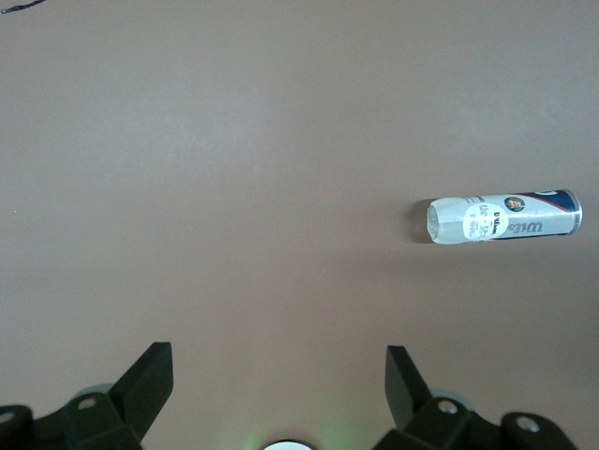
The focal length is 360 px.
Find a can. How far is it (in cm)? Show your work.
Pixel: (547, 213)
Edges: (502, 194), (506, 238)
Span in pixels = √((506 - 502)² + (238 - 194)²) = 44 px
Physical span ≈ 6.8 cm
Depth = focal length · physical span / span in pixels = 360 · 6.8 / 44 = 55.6 cm
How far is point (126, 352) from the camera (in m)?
0.677
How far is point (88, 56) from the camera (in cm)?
58.5
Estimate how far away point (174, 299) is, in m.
0.657
